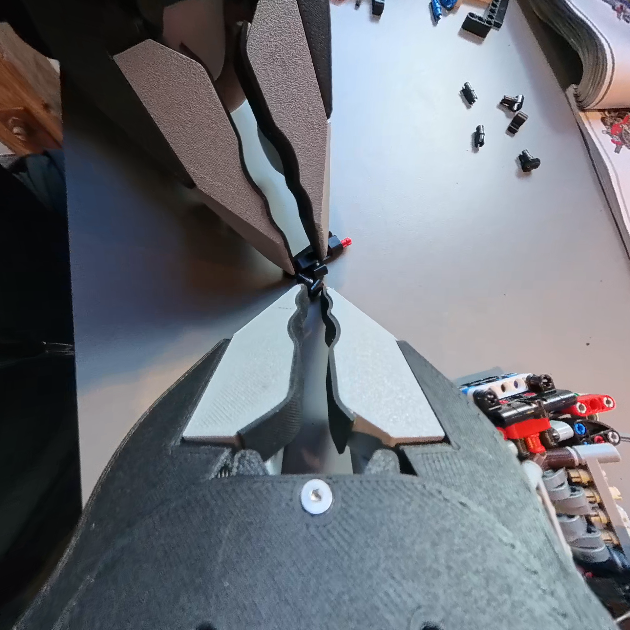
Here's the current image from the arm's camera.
Tell me which of the spot at (573, 332) and the spot at (519, 429) sits nearer to the lens.
=> The spot at (519, 429)
Depth reading at the spot at (121, 205) (cm)? Roughly is fine.
=> Approx. 15 cm
So how far away from us is the spot at (430, 55) in this picture (cm)? Roughly is fine.
=> Approx. 21 cm
Which is nearest the camera out of the spot at (401, 274) and the spot at (403, 481)?
=> The spot at (403, 481)
Range to the spot at (96, 121) (cm)? Roughly is fine.
=> Approx. 16 cm
I'd like to know the distance between the spot at (401, 274) and the spot at (96, 121). In cm, please. Roughly is fine.
=> Approx. 21 cm
